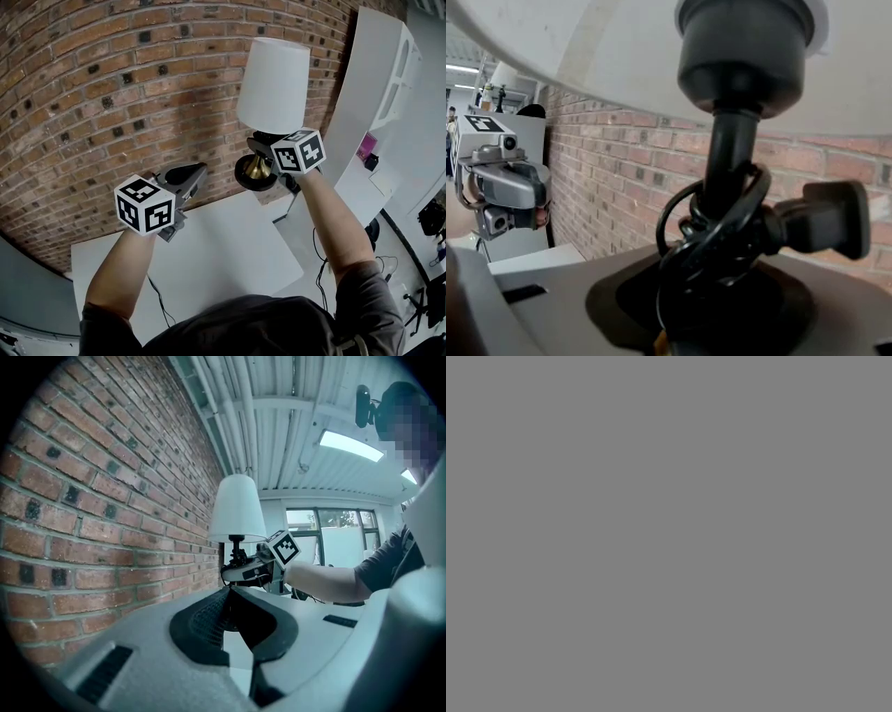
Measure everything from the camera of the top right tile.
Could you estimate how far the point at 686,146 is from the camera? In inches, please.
16.6in

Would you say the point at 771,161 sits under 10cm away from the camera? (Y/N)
N

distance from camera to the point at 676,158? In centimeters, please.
44.4cm

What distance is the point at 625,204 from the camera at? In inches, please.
23.6in

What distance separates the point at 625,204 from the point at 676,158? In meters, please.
0.280m

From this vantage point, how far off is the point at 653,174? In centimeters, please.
50.2cm

